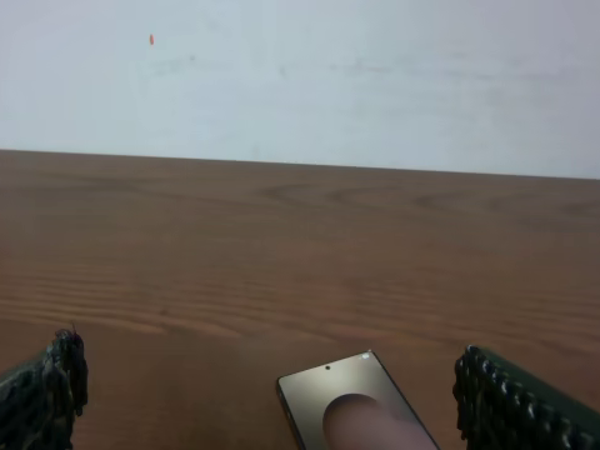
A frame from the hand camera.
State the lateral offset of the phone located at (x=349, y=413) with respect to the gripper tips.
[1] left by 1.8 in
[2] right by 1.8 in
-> 2
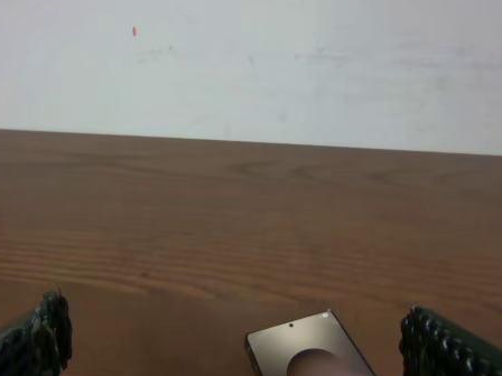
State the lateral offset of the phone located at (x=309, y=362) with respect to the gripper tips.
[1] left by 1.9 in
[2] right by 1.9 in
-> 2
